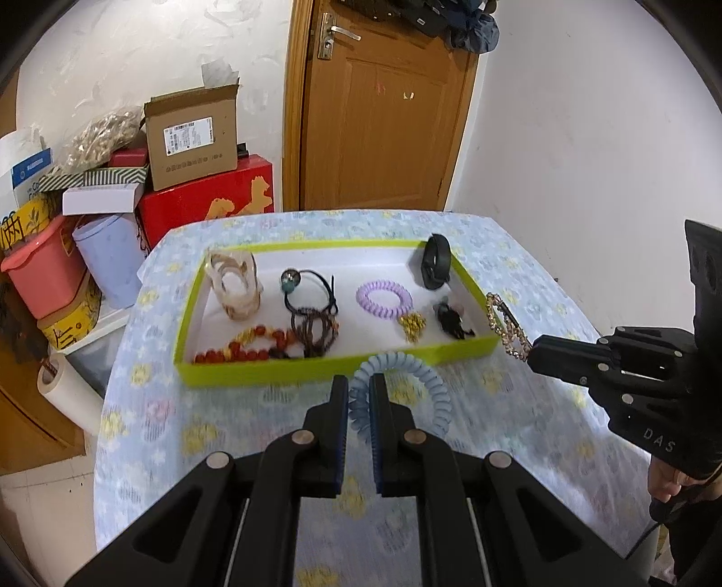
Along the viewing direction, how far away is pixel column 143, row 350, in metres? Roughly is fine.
0.20 metres
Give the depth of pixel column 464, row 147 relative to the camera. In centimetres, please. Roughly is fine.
122 centimetres
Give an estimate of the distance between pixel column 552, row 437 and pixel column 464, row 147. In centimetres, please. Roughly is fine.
148 centimetres
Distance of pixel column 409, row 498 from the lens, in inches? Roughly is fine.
6 inches
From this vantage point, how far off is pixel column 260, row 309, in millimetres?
255 millimetres
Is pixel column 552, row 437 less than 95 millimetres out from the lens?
No
